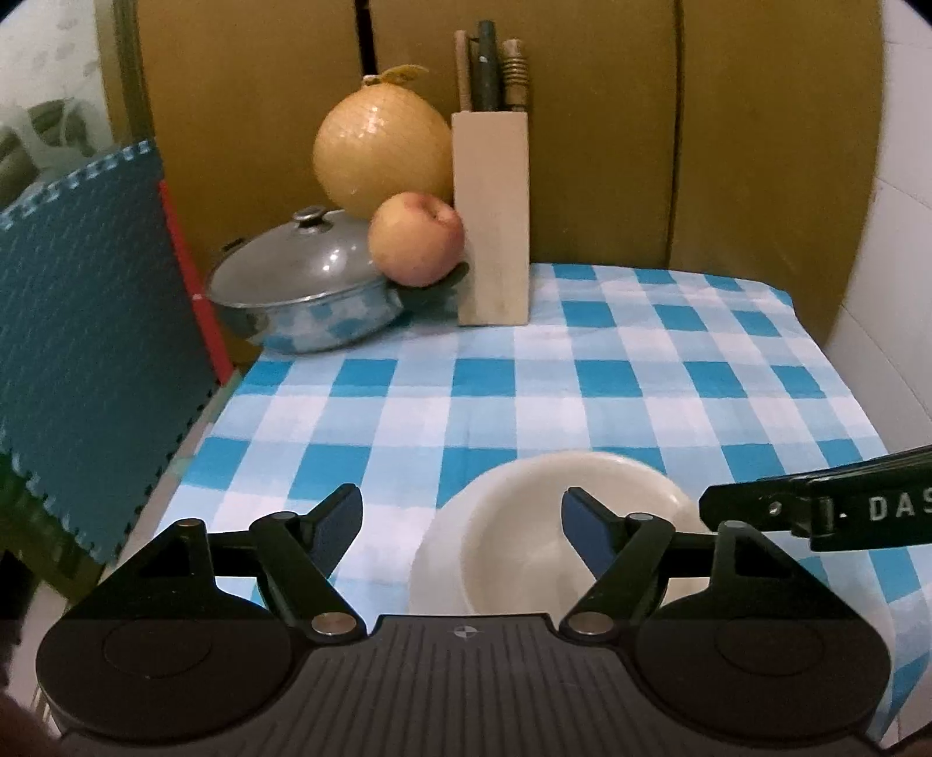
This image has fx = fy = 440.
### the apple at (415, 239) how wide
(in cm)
8.2 cm.

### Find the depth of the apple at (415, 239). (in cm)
32.7 cm.

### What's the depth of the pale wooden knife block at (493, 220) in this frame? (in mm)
399 mm.

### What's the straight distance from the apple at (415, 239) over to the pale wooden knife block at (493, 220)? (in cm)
10.9 cm.

